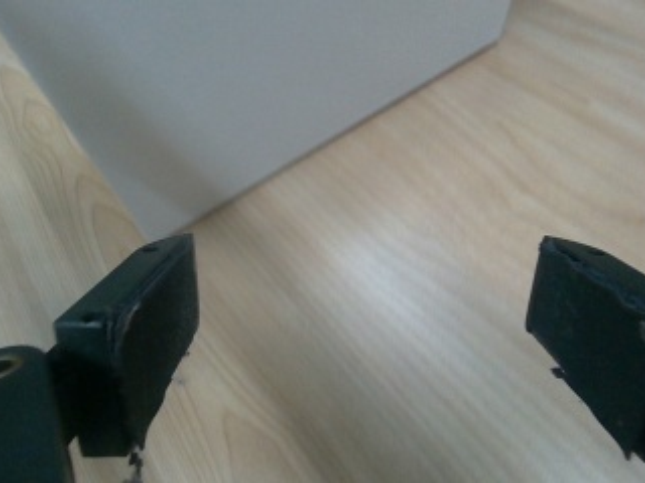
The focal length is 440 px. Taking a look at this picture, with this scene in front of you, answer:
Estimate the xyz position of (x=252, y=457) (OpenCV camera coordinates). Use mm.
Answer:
(-28, 88, 178)

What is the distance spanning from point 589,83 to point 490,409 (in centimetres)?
23.3

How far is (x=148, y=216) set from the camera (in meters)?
0.22

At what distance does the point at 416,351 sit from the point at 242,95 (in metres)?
0.14

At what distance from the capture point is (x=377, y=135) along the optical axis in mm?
273

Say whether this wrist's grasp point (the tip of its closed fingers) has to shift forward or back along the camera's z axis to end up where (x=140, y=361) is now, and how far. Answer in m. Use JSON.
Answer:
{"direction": "back", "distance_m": 0.043}

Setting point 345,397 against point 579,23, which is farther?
point 579,23

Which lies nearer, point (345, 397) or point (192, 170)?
point (345, 397)

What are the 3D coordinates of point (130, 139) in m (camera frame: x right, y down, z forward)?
(-0.082, -0.043, 0.185)

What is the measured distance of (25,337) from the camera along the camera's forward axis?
21.0cm

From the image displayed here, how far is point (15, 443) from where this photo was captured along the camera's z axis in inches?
1.82

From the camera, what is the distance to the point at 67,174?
266 millimetres

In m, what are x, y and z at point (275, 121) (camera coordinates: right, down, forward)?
(-0.025, -0.063, 0.230)

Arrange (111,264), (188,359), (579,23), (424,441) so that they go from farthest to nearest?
(579,23) > (111,264) > (188,359) > (424,441)

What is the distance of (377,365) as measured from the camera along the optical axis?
19.6 cm

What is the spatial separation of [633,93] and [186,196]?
28.9 centimetres

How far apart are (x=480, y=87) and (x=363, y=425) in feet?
0.75

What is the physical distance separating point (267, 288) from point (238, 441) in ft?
0.23

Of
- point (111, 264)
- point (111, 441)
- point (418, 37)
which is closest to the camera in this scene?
point (111, 441)

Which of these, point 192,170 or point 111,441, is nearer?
point 111,441

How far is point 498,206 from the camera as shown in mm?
240

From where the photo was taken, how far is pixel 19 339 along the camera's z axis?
21.0 cm

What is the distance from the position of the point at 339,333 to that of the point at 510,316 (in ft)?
0.26

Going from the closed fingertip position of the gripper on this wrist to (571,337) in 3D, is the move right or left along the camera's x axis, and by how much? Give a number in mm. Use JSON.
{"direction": "right", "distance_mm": 39}

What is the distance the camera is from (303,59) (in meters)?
0.21

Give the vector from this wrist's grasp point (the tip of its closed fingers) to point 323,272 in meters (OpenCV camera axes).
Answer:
(-0.008, 0.009, 0.110)

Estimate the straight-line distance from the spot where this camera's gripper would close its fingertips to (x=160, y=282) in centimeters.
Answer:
5.1
